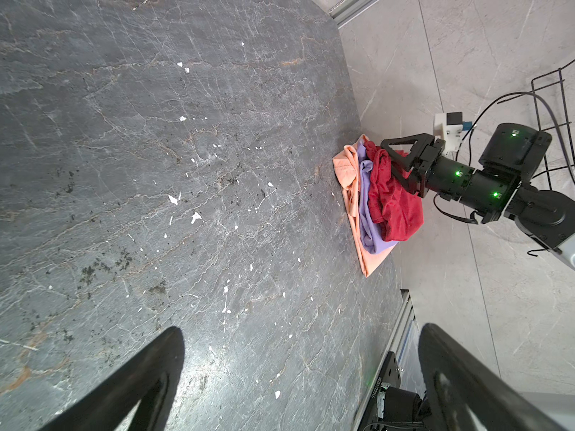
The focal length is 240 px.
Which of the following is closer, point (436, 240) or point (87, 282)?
point (87, 282)

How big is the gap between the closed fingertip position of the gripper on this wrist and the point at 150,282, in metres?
0.151

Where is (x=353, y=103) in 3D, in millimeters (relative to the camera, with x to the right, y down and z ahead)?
(165, -260, 580)

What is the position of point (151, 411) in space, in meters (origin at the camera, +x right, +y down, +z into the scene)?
(-0.045, 0.061, 0.086)

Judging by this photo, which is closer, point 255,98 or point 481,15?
point 255,98

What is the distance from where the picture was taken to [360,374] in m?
0.416

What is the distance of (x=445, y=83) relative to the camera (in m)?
0.520

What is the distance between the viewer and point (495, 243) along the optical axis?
0.531 metres

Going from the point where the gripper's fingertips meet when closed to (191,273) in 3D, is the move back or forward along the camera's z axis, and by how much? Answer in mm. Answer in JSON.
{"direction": "forward", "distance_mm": 127}

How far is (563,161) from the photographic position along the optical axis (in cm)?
43.3

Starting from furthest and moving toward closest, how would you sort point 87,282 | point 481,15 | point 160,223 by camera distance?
point 481,15, point 160,223, point 87,282

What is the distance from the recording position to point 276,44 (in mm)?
372

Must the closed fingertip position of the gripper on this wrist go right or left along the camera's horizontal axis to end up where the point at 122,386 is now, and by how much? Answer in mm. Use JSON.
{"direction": "left", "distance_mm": 51}

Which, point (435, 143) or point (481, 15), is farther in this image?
point (481, 15)

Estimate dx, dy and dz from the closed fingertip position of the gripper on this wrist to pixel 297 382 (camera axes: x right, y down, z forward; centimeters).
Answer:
(0.7, 14.2, 20.5)

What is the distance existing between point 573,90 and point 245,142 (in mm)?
604

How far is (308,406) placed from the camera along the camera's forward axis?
311 mm

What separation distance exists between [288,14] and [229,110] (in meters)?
0.260

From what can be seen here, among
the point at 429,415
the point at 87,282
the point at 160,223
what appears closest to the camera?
the point at 87,282

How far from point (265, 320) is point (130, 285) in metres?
0.143

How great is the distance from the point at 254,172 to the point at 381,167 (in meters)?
0.259

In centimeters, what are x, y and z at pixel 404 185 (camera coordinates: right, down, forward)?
(21.5, -5.2, 42.7)

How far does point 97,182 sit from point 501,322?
0.809 metres

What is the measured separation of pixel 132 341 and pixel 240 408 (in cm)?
12.4

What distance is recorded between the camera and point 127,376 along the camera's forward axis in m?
0.074

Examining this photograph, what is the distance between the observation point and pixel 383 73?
0.593m

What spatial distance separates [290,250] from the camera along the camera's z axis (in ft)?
1.072
